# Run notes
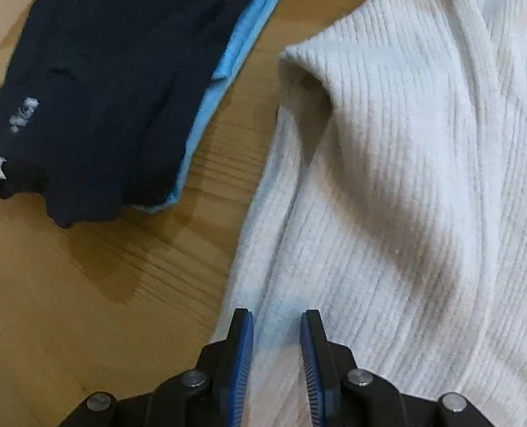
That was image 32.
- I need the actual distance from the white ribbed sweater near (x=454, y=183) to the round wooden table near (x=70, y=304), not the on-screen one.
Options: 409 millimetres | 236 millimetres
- 236 millimetres
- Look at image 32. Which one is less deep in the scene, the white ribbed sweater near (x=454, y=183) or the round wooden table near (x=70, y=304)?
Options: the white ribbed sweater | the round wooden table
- the white ribbed sweater
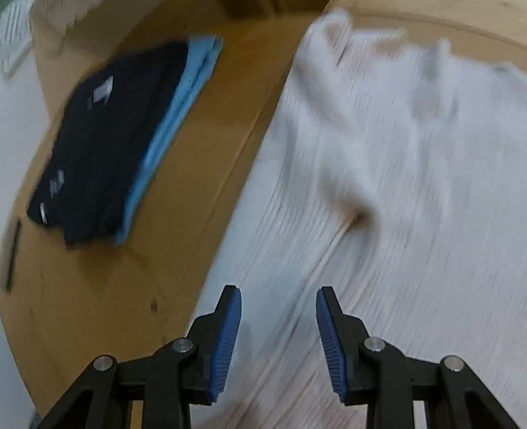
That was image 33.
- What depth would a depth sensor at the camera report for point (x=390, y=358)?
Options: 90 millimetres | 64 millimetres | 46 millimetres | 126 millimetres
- 64 millimetres
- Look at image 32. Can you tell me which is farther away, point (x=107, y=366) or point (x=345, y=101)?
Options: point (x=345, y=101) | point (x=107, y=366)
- point (x=107, y=366)
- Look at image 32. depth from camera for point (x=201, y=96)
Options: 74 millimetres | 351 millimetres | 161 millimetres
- 161 millimetres
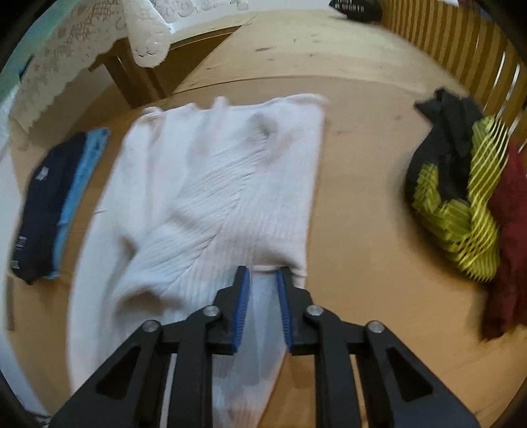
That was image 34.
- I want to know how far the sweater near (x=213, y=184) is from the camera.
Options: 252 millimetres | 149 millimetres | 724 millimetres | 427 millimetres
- 149 millimetres
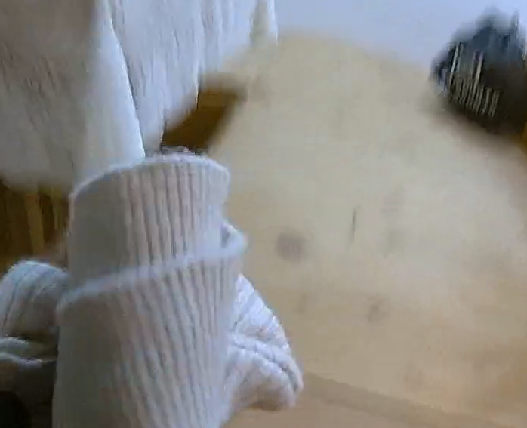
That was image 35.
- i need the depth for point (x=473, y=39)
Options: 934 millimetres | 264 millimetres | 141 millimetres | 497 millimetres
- 934 millimetres
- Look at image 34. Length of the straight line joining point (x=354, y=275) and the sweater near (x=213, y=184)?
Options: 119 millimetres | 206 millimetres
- 119 millimetres
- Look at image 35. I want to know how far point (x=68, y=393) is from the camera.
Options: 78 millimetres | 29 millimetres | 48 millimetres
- 78 millimetres
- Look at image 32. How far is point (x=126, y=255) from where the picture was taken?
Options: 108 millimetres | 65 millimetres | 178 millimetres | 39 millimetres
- 178 millimetres
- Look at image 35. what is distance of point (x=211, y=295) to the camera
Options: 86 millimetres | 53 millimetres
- 86 millimetres
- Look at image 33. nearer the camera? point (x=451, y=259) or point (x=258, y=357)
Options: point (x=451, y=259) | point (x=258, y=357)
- point (x=451, y=259)
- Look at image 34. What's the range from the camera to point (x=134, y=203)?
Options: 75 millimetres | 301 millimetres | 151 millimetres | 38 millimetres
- 151 millimetres
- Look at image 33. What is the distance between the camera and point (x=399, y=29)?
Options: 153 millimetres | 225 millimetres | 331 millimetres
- 225 millimetres
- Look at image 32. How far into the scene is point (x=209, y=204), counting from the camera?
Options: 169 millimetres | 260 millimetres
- 169 millimetres
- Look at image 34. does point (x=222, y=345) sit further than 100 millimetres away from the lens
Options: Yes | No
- No
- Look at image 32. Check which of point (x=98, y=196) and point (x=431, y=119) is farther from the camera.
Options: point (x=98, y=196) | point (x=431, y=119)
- point (x=98, y=196)
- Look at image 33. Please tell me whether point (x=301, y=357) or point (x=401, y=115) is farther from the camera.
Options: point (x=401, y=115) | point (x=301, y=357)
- point (x=401, y=115)
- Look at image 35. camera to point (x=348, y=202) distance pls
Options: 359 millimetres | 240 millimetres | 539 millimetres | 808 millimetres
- 539 millimetres
